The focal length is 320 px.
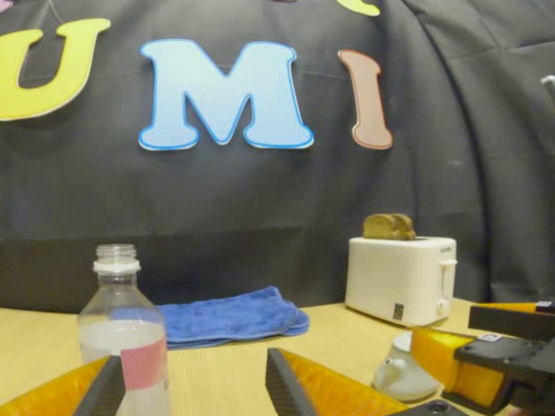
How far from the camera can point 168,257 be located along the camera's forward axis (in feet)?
1.885

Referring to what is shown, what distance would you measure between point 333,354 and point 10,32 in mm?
1083

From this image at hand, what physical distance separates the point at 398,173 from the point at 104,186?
2.332 feet

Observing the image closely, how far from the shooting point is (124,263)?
196 millimetres

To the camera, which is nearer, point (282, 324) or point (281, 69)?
point (282, 324)

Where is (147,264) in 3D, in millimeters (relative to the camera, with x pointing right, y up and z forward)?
(-250, -126, 559)

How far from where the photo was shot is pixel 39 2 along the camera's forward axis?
499 millimetres

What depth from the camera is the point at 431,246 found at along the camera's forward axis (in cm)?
49.0

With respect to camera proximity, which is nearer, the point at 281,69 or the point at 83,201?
the point at 83,201

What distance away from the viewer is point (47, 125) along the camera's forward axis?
50.2 centimetres

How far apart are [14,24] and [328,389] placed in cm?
101.3

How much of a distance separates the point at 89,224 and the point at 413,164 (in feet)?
2.701

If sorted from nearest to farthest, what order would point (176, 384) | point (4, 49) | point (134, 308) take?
point (134, 308)
point (176, 384)
point (4, 49)

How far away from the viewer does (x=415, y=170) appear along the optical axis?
0.814 m

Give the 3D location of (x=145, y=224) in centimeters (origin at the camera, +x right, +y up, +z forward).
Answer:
(-25.4, -3.5, 56.2)

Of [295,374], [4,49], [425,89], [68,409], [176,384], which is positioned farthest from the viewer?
[425,89]

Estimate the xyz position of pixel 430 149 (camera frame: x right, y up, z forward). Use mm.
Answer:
(465, 191, 837)

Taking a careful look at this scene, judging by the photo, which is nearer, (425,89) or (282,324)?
(282,324)

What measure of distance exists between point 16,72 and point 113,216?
18.98 inches

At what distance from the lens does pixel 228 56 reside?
65.2cm

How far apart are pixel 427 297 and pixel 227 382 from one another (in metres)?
0.360

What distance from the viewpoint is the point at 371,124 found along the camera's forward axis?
76.7cm

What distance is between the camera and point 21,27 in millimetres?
479
